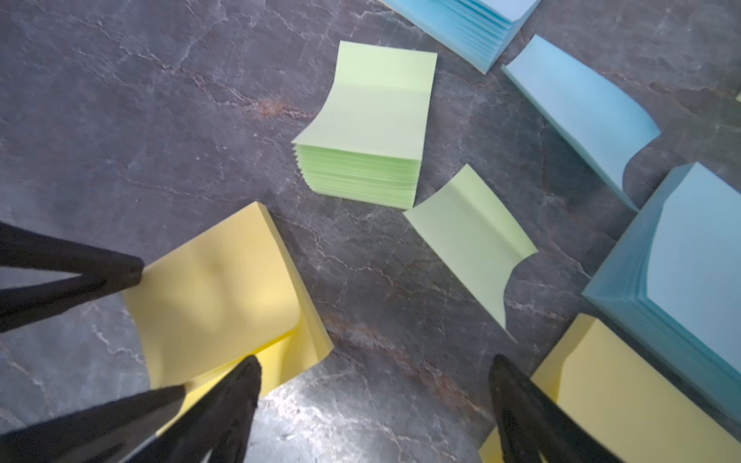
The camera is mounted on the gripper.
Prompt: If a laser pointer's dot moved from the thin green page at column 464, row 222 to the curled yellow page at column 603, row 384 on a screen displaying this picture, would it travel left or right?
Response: Right.

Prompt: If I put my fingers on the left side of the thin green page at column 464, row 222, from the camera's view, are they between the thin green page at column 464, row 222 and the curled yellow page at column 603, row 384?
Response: No.

